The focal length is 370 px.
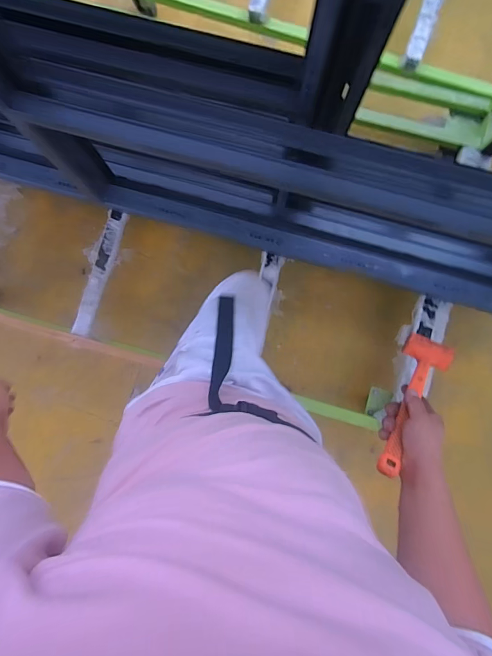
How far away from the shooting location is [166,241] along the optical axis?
145.0cm

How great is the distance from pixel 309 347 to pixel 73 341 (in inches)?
34.81

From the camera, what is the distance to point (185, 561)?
0.22 meters

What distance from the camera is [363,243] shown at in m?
1.25

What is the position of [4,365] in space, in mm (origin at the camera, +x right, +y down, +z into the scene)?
(-1018, 158, 1502)

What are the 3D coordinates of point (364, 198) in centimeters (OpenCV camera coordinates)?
(38.9, -42.6, 121.1)

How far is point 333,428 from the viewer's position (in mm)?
1437

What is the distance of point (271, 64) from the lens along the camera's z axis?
0.92 m

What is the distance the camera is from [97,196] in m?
1.21

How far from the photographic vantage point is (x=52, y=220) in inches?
59.62

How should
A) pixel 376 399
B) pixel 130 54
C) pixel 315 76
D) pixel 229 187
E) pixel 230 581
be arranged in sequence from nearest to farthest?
pixel 230 581, pixel 315 76, pixel 130 54, pixel 229 187, pixel 376 399

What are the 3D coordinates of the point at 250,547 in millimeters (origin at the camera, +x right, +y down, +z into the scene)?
(3, 146, 246)

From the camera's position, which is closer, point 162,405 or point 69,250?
point 162,405

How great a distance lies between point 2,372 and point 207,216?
1.09 meters

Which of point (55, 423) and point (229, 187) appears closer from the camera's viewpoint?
point (229, 187)

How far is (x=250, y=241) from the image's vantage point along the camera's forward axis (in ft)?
4.21

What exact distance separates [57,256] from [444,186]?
4.914 ft

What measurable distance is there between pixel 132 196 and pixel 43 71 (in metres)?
0.48

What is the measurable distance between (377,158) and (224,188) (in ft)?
1.59

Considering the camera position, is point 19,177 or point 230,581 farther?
point 19,177

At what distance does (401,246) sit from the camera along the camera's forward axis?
1.27 metres

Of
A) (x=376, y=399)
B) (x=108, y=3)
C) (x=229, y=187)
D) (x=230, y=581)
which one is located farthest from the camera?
(x=108, y=3)

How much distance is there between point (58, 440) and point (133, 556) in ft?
5.11
